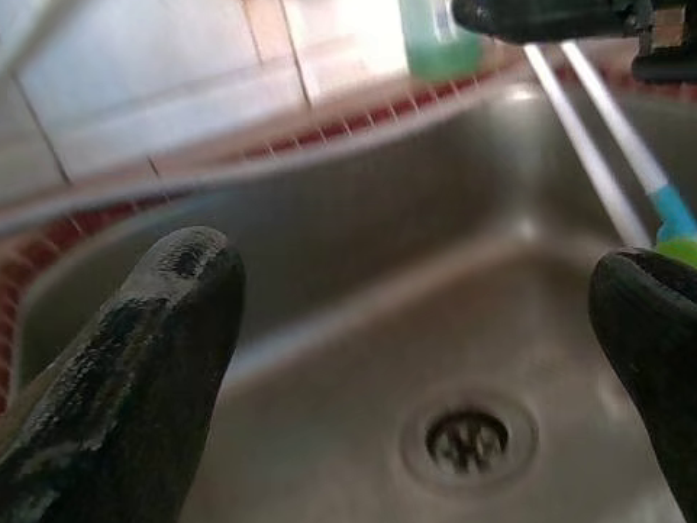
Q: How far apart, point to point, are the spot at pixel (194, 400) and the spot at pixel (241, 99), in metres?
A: 0.410 metres
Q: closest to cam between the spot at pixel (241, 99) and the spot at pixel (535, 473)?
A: the spot at pixel (535, 473)
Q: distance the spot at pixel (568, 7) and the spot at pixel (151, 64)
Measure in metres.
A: 0.324 metres
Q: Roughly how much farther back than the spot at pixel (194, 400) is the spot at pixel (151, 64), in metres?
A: 0.341 metres
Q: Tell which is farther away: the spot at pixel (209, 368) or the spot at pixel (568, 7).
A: the spot at pixel (568, 7)
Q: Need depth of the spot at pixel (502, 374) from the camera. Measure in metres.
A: 0.400 metres
